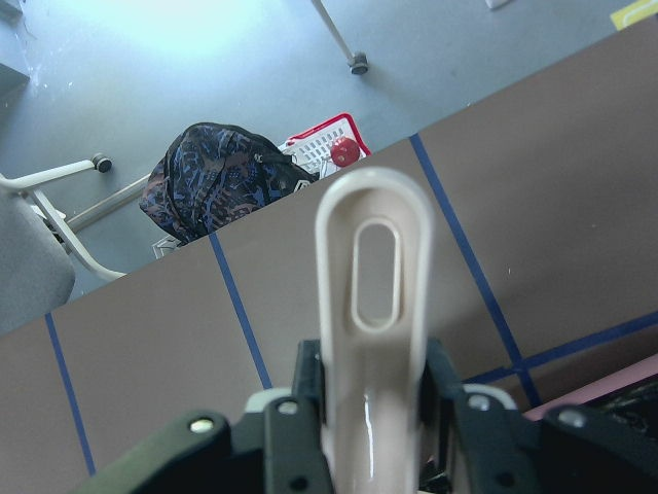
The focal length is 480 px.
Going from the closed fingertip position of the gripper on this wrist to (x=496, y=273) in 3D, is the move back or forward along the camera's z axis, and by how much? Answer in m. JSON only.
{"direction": "forward", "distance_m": 0.283}

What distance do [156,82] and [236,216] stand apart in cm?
70.9

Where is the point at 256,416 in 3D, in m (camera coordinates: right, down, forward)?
(-0.018, 0.038, 0.108)

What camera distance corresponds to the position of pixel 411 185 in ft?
0.407

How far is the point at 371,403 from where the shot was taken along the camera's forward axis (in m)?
0.156

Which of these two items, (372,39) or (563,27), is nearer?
(563,27)

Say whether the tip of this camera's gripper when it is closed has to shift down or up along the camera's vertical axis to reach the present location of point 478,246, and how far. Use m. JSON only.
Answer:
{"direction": "up", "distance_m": 0.038}

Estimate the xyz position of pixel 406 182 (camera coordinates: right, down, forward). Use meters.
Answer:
(0.018, -0.016, 0.124)

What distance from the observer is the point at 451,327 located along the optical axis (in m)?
0.448

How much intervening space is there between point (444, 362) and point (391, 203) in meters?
0.048

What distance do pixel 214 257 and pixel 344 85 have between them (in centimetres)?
94.5

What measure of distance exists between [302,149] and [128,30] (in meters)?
0.853

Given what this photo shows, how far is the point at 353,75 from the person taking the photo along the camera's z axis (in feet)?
4.352

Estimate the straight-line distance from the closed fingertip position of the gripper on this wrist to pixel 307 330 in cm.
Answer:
33.1

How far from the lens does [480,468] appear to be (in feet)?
0.265

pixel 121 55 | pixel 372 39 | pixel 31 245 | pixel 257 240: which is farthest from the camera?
pixel 121 55

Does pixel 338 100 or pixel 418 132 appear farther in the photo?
pixel 338 100

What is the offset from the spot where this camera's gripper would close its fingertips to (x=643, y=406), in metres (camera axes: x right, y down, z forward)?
(0.219, 0.082, 0.202)

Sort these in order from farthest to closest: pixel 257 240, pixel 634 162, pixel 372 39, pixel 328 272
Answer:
1. pixel 372 39
2. pixel 257 240
3. pixel 634 162
4. pixel 328 272

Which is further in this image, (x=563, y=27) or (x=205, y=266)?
(x=563, y=27)

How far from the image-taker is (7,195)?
1.060 meters

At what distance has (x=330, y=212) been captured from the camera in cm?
12.7

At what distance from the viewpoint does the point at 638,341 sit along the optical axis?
0.407 m

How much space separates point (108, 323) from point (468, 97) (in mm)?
1031

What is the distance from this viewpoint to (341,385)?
0.151m

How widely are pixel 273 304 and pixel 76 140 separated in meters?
1.374

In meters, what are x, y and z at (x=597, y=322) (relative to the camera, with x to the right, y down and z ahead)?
(0.226, 0.067, 0.416)
